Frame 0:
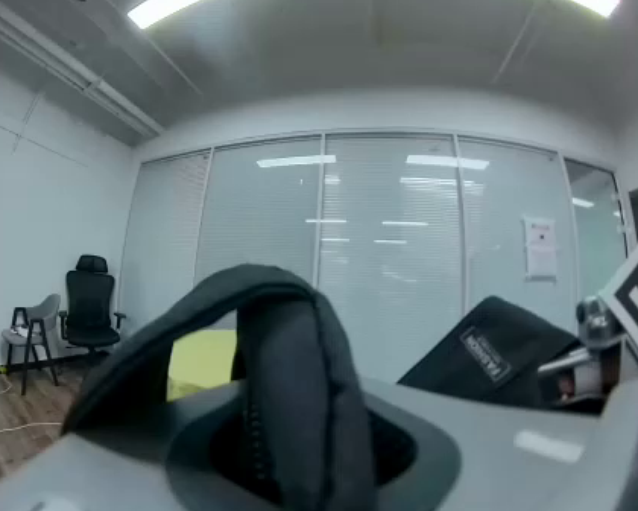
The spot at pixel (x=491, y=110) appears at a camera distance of 1.47 m.
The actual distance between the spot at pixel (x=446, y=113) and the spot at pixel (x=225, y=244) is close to 2.04 m.
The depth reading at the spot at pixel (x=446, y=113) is 1.54 m.
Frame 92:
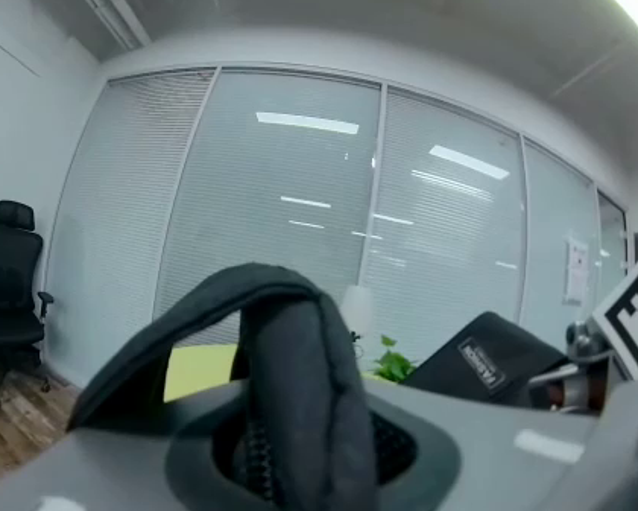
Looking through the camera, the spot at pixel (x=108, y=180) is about 1.07 m away.
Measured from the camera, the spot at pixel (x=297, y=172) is 1.13 m away.
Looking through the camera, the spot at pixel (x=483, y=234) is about 1.15 m away.
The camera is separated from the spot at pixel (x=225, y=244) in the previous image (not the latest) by 1.74 m.
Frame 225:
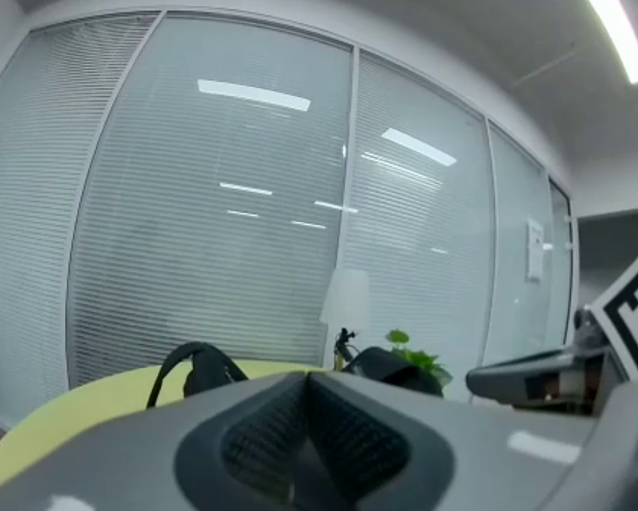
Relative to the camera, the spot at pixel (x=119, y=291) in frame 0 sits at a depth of 1.92 m.
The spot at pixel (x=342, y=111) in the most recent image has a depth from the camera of 0.95 m.
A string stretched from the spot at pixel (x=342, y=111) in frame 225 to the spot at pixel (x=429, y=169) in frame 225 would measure 0.51 m.
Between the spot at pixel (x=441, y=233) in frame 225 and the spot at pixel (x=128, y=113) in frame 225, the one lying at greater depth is the spot at pixel (x=441, y=233) in frame 225.
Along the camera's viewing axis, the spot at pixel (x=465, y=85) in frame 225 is 1.25 m out.
